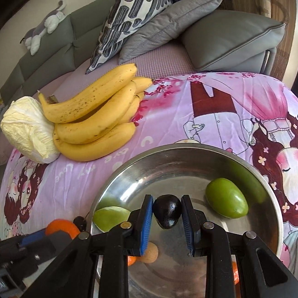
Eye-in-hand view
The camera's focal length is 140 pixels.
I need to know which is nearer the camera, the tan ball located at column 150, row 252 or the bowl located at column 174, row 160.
Going with the tan ball.
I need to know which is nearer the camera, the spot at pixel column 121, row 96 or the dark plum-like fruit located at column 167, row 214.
Going with the dark plum-like fruit located at column 167, row 214.
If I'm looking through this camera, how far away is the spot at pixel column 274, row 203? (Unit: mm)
It's about 99 mm away.
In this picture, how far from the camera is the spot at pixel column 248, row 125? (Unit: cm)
I'd say 19.1 cm.
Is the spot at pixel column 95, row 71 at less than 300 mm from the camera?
No
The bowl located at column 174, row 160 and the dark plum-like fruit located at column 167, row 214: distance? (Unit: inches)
Approximately 3.4 in.
